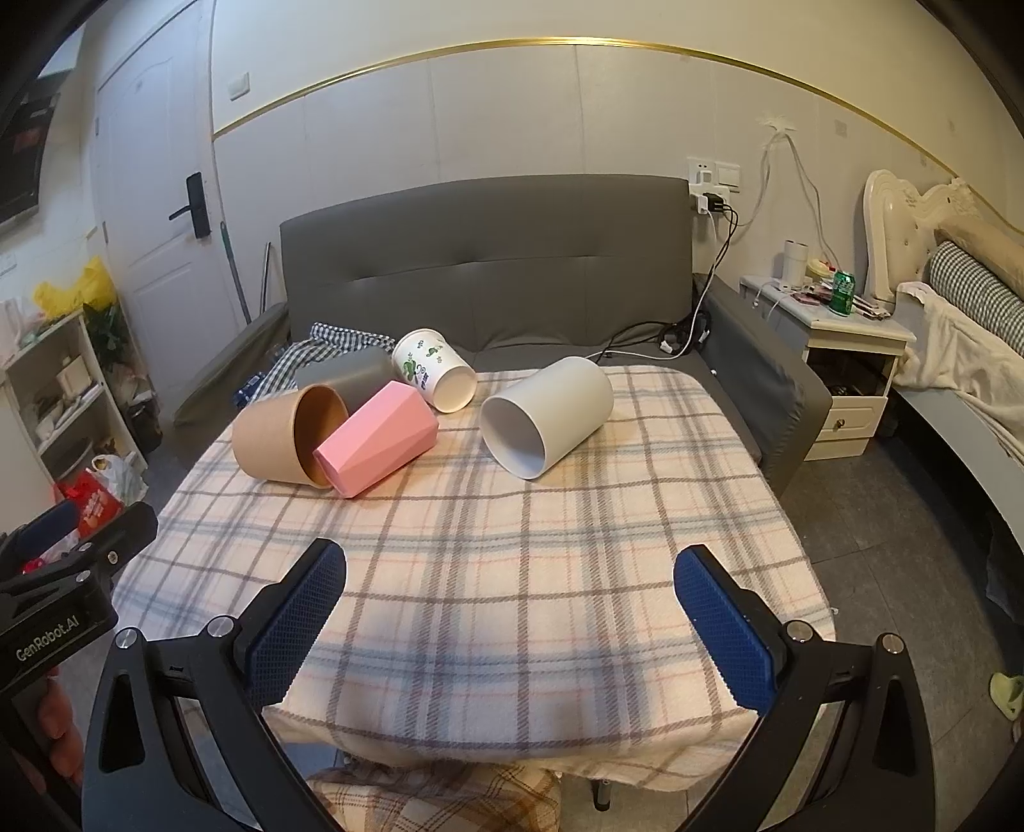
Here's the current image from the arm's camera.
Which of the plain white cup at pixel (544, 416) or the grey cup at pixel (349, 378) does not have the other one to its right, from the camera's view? The plain white cup.
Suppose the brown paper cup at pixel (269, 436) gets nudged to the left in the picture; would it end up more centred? No.
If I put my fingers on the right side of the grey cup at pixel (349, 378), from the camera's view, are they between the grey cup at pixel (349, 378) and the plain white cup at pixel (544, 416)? Yes.
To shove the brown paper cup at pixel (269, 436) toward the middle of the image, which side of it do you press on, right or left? Left.
